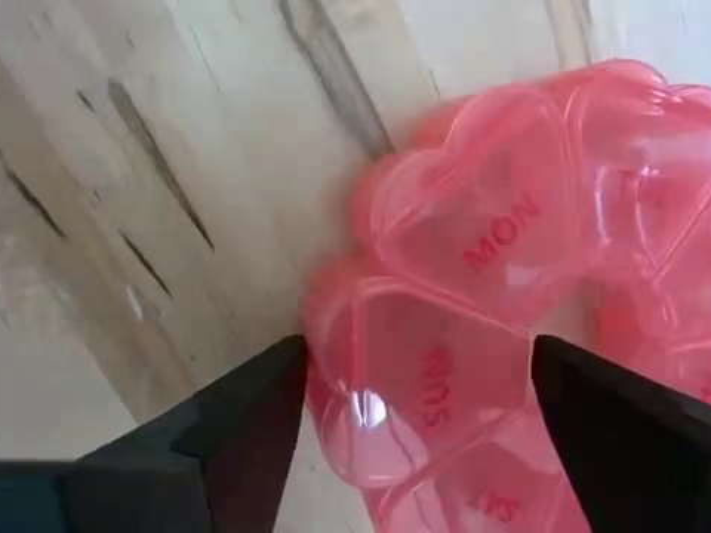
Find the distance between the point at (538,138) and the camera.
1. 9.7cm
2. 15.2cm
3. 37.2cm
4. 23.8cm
1. 9.7cm
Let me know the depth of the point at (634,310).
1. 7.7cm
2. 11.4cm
2. 11.4cm
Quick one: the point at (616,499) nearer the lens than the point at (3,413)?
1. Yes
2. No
1. Yes
